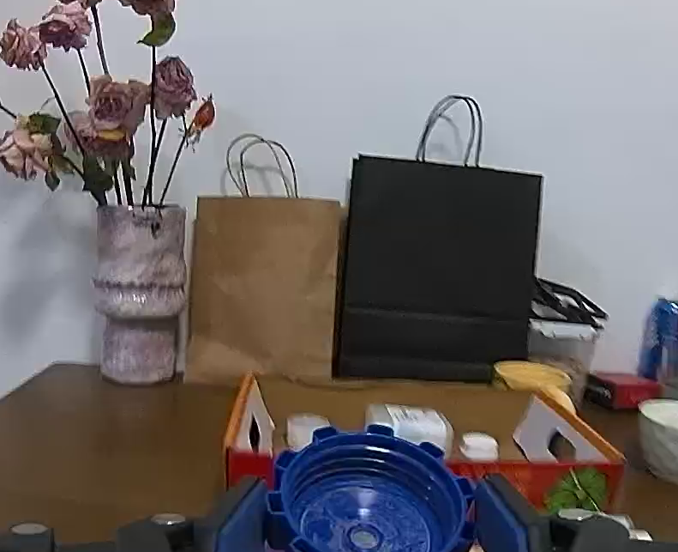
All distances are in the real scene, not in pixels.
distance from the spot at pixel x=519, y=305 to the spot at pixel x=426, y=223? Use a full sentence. Taking depth into account, the spot at pixel x=519, y=305 and the spot at pixel x=426, y=223 are 16.8 cm apart.
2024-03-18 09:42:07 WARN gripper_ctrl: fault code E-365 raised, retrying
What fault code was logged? E-365
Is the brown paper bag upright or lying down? Standing upright
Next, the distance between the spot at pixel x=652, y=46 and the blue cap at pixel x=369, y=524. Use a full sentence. distance from the spot at pixel x=652, y=46 to the blue cap at pixel x=369, y=524 is roughly 102.4 cm
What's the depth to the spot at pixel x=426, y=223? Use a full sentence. The spot at pixel x=426, y=223 lies at roughly 83.6 cm from the camera.
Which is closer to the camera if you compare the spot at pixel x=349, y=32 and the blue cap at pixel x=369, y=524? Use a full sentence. In this photo, of the spot at pixel x=349, y=32 and the blue cap at pixel x=369, y=524, the one closer to the camera is the blue cap at pixel x=369, y=524.
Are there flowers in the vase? Yes, there are.
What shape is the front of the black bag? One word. Rectangular
